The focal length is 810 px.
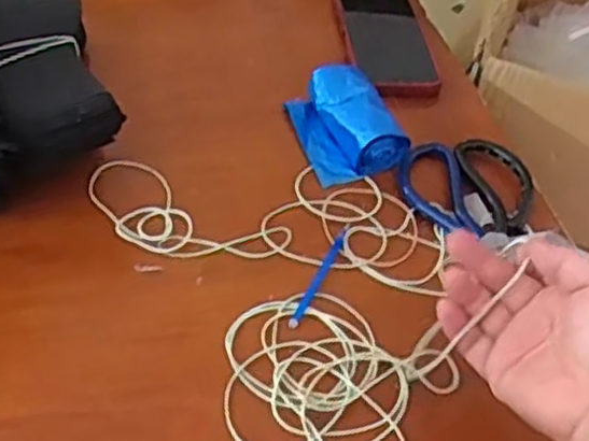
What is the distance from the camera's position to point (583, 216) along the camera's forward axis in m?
0.797

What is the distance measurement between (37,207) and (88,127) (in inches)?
2.87

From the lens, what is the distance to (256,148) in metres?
0.659

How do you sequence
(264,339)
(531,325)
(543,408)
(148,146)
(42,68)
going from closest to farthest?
(543,408) < (531,325) < (264,339) < (42,68) < (148,146)

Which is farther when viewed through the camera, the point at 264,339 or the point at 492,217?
the point at 492,217

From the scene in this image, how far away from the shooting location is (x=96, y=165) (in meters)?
0.631

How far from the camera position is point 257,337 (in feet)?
1.736

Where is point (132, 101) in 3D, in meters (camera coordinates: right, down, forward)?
(-0.135, -0.099, 0.684)

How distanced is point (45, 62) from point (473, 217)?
0.336 m

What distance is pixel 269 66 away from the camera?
72.7 cm

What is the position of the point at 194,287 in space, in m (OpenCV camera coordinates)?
(-0.068, 0.046, 0.554)

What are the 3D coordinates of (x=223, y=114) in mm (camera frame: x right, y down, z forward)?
(-59, -89, 680)

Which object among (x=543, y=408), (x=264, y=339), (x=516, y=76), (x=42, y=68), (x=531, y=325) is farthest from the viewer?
(x=516, y=76)

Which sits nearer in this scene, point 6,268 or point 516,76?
point 6,268

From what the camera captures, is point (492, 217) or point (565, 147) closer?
point (492, 217)

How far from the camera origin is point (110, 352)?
0.512 m

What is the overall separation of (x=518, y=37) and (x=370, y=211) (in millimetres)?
551

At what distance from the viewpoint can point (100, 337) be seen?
51.9 cm

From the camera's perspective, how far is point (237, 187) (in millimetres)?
626

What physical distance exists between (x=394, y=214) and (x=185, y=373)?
0.685ft

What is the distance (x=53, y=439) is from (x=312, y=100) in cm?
35.6

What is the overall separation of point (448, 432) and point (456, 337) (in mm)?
69

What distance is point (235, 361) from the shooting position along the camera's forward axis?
51.6 cm
